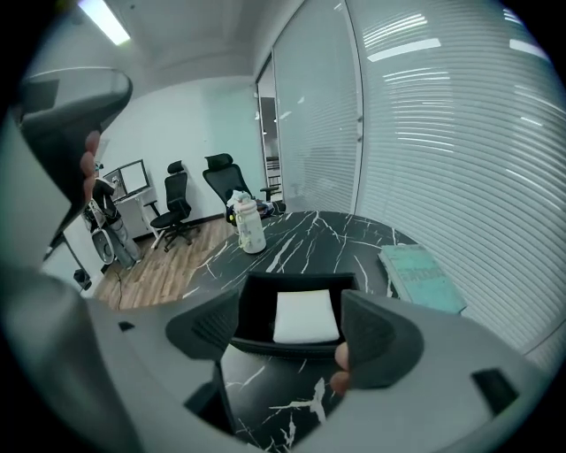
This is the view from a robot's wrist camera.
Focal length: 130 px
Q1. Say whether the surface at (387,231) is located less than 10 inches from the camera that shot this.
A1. No

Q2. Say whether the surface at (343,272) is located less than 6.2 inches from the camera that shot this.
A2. No

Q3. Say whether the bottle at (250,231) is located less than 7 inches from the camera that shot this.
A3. No

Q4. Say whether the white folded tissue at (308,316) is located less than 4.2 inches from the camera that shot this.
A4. No

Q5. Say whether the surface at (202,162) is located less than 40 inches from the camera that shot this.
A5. No

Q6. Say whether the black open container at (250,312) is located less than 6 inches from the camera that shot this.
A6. No

